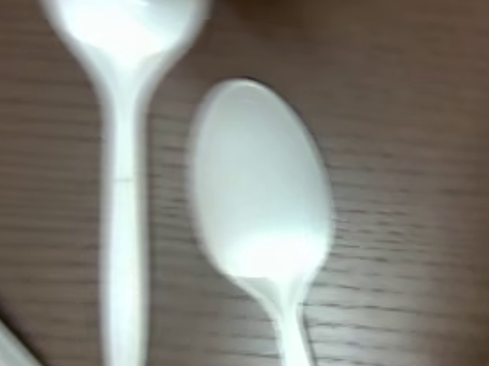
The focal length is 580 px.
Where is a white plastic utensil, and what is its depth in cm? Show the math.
Location: (257, 174)
Edges: (203, 247), (332, 235)
Size in pixels = sqrt((332 - 203)**2 + (247 - 235)**2) = 130 px
Real size ~ 3.7 cm
Depth = focal length * real size / size in pixels = 580 * 3.7 / 130 = 16.5 cm
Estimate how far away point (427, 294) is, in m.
0.18
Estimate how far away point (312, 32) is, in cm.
14.2
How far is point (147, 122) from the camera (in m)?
0.15
